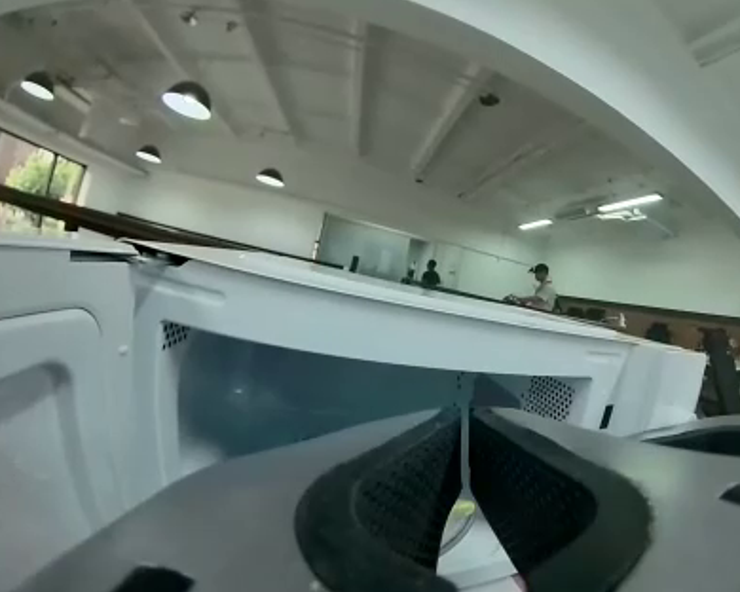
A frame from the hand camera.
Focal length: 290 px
[request] Give me the direct distance from pixel (488,507) to pixel (298,401).
[A] 21.6 centimeters
[B] 36.3 centimeters
[reply] [B]
[request] Depth reading at pixel (298,401)?
[A] 430.1 centimeters
[B] 41.3 centimeters
[C] 196.9 centimeters
[D] 90.2 centimeters
[reply] [B]
[request] How far away does pixel (556,386) sit from the point where this was shot?
[A] 68.4 centimeters
[B] 21.3 centimeters
[C] 122.4 centimeters
[D] 38.2 centimeters
[reply] [B]
[request] Am I right that pixel (600,40) is closer to the camera than pixel (259,355), or not?
[A] No
[B] Yes
[reply] [A]
[request] Is pixel (350,50) less than 150 centimeters away from where the picture was taken?
[A] No
[B] Yes
[reply] [A]
